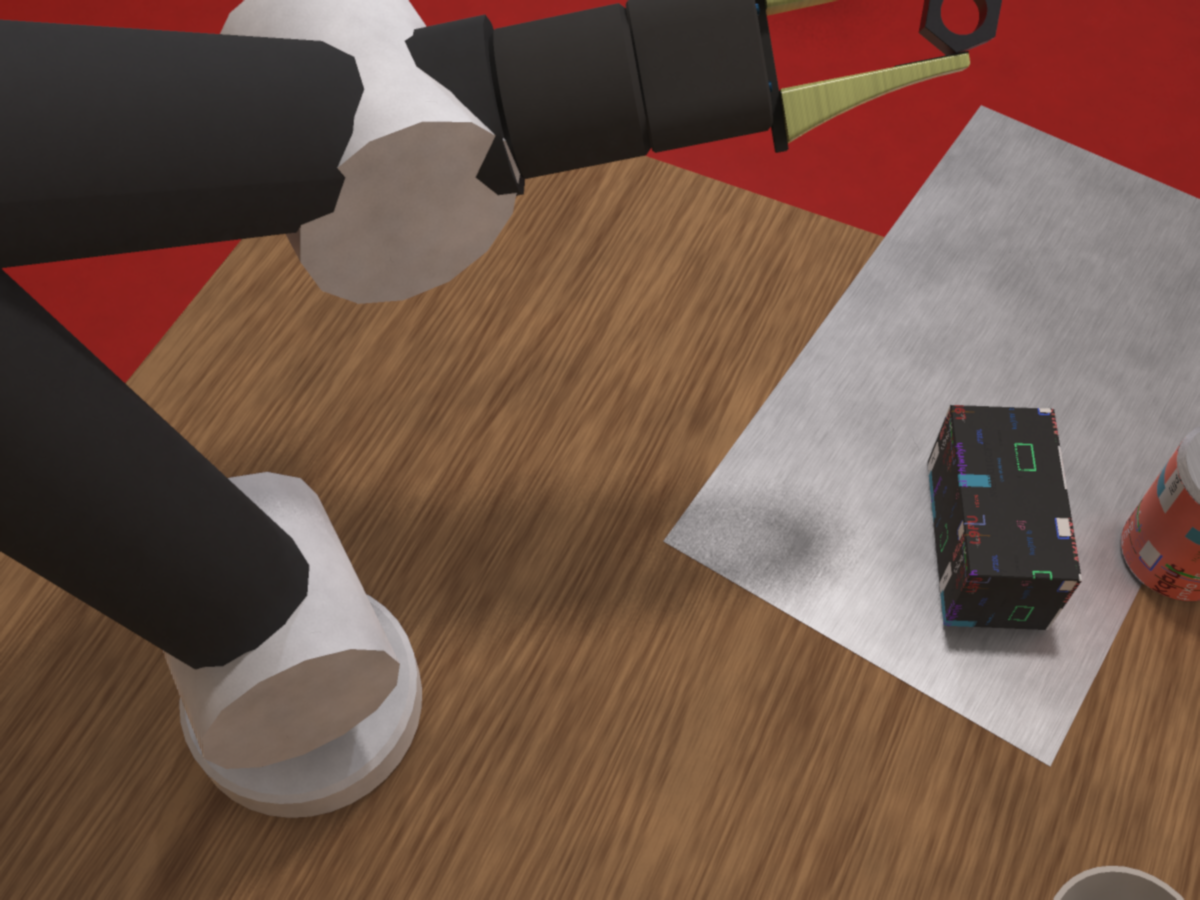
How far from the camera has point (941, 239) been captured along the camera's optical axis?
102.9 centimetres

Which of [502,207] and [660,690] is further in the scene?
[660,690]

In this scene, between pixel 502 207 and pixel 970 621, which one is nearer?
pixel 502 207

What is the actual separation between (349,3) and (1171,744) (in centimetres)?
64.1

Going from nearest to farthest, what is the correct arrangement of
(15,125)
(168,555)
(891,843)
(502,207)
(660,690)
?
1. (15,125)
2. (168,555)
3. (502,207)
4. (891,843)
5. (660,690)

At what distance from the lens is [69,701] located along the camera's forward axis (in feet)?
2.717

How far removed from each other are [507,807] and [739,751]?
0.478ft

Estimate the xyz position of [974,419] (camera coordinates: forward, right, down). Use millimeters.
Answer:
(852, 242, -20)

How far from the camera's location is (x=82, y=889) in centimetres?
76.7

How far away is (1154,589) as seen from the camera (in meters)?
0.861

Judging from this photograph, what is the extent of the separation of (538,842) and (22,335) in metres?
0.455

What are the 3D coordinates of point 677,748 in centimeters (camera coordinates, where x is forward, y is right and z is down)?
(81.2, 4.8, 18.4)

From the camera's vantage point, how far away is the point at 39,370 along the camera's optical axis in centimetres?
46.2

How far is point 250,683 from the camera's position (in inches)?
25.34

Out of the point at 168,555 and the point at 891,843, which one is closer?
the point at 168,555

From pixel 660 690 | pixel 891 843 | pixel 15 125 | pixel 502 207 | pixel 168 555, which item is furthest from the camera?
pixel 660 690

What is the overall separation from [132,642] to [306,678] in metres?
0.241

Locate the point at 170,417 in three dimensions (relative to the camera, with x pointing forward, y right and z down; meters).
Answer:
(0.942, -0.307, -0.023)

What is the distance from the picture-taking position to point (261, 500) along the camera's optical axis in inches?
27.68

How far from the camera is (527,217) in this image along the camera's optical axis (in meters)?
1.042

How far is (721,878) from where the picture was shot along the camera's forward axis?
77.0cm

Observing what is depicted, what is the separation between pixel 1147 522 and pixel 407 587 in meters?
0.478

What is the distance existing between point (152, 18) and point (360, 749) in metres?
2.161
